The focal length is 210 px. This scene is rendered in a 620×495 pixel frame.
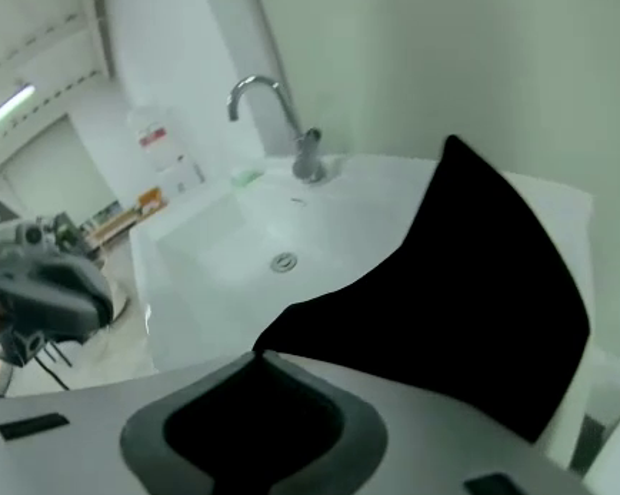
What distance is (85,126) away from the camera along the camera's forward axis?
1.865 meters

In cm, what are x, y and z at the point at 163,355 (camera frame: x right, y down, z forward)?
(-16.4, 13.0, 19.8)

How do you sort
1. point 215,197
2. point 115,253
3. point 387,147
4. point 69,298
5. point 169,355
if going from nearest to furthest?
point 69,298 → point 169,355 → point 387,147 → point 215,197 → point 115,253

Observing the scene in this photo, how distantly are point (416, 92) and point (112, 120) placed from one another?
3901 mm

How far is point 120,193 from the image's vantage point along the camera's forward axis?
8.569 feet

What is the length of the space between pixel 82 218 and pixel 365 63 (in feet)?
14.257

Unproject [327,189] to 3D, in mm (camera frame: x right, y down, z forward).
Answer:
(40, -123, 453)

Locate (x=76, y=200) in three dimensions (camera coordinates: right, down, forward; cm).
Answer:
(-373.8, -78.0, 220.6)

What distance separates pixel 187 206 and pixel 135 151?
322.0cm

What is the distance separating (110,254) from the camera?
2.276 m

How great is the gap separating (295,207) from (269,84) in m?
0.271

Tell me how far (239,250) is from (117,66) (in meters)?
3.061

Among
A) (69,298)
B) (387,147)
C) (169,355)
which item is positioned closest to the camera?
(69,298)

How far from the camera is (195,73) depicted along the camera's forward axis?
2.029 feet

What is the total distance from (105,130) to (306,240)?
3810 mm

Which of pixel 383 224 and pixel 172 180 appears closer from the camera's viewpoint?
pixel 383 224

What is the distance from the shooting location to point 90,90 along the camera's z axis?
1.719 meters

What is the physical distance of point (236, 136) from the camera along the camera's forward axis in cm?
70.2

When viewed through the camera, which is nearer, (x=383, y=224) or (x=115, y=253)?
(x=383, y=224)

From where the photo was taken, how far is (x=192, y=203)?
65.2 centimetres

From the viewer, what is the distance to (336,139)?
60.9cm

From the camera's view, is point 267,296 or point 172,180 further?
point 172,180

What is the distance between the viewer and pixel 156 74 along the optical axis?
2.829 ft
